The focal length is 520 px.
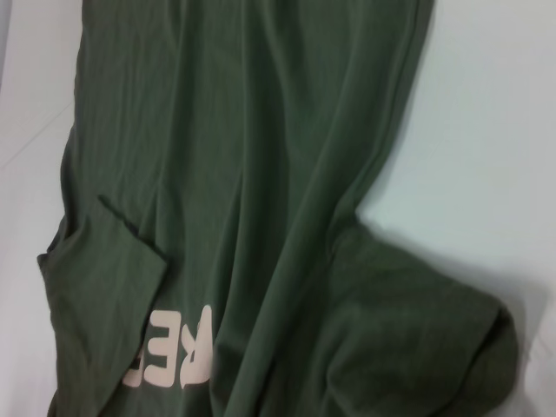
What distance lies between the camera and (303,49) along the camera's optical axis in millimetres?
342

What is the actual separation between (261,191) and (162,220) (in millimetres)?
121

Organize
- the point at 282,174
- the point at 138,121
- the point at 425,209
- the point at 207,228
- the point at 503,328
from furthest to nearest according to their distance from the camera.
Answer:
the point at 138,121 → the point at 207,228 → the point at 282,174 → the point at 425,209 → the point at 503,328

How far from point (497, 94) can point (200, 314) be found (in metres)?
0.24

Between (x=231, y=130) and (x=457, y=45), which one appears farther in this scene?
(x=231, y=130)

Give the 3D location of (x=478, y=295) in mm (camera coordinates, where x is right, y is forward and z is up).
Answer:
(83, 225, -36)

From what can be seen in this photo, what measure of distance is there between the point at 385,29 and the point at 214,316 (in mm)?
201

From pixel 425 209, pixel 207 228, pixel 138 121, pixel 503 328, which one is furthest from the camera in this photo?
pixel 138 121

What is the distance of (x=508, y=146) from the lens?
23.3 centimetres

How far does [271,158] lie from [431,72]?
4.47 inches

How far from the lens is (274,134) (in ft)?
1.13

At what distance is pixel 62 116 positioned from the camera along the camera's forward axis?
67.7cm

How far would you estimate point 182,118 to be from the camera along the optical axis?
432 mm

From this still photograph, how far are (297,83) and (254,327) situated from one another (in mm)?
155

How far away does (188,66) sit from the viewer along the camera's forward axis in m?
0.45

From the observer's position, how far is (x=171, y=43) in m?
0.48

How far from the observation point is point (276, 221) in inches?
12.84

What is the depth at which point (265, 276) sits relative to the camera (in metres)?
0.32

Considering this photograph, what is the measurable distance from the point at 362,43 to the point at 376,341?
0.535ft

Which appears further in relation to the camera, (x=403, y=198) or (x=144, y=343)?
(x=144, y=343)

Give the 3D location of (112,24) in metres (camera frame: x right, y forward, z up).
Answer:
(-0.194, 0.605, 0.212)

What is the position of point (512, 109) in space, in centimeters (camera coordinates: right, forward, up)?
(10.1, 23.5, 4.5)

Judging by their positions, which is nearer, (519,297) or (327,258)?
(519,297)
